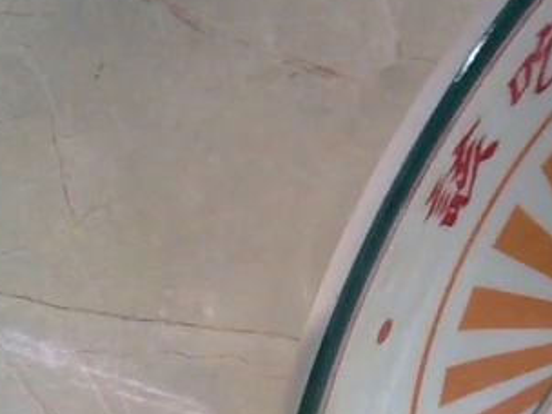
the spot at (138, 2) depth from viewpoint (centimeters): 10.6
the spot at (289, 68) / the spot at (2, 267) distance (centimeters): 5.5
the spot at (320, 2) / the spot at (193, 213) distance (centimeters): 3.9
